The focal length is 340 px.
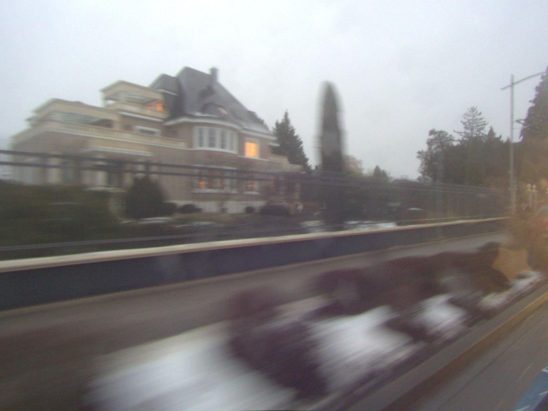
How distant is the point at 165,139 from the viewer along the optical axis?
2657 cm

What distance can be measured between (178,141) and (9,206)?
21.7m

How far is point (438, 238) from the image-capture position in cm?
1260

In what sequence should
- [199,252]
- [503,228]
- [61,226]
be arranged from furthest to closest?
[503,228] > [61,226] > [199,252]

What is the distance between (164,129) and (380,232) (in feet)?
78.6

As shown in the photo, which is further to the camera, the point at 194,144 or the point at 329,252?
the point at 194,144

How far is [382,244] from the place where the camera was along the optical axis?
32.7 feet

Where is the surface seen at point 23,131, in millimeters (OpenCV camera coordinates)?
(-17909, -5120, 24586)

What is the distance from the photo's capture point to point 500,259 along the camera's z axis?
225 inches

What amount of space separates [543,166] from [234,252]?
34.5m

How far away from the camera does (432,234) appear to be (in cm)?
1230

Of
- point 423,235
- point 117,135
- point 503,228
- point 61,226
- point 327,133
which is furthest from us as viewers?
point 117,135

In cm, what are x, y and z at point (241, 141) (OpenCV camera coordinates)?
(-305, -580, 3231)

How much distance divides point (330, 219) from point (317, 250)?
8.72 feet

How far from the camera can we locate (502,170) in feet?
104

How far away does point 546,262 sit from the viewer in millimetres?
7209

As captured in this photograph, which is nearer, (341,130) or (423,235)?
(341,130)

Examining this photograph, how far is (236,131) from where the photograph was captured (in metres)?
30.3

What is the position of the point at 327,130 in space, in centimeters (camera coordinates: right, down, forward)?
(167, -224, 1047)

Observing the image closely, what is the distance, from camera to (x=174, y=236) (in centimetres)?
581

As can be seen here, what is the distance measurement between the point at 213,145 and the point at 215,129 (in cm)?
132

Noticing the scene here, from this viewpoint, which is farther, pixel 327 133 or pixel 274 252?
pixel 327 133

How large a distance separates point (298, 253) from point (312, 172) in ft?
6.14
